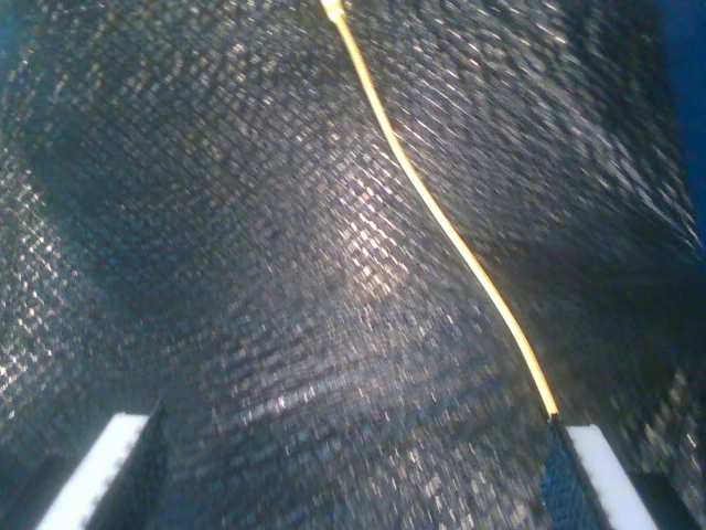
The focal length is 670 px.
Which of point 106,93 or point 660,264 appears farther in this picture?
point 106,93

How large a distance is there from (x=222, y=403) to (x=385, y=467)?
105 millimetres

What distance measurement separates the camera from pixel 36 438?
1.315ft

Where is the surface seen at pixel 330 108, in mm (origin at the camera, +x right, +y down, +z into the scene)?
(-22, -108, 475)

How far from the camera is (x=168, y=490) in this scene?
15.35 inches

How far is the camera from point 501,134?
46.8 centimetres

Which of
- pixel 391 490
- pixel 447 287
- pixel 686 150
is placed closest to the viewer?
pixel 391 490

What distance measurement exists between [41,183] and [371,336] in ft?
0.808

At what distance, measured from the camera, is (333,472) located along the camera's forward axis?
394mm

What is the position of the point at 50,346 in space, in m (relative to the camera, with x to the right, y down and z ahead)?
(-0.193, 0.052, 0.421)

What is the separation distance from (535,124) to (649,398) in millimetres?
195

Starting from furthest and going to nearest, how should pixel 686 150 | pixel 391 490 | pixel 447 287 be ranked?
1. pixel 686 150
2. pixel 447 287
3. pixel 391 490

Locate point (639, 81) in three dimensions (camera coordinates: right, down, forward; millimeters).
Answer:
(198, -129, 483)

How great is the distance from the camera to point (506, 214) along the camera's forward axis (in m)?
0.451

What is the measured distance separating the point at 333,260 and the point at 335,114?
0.108 metres

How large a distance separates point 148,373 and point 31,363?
2.89 inches

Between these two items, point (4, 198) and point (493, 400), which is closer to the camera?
point (493, 400)

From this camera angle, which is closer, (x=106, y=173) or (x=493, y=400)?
(x=493, y=400)

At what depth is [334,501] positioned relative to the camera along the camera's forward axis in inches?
15.25

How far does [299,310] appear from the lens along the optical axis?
0.427m

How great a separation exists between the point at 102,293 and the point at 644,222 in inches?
14.08

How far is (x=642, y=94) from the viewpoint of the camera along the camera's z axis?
479 mm

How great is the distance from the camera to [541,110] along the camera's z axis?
47.3 cm
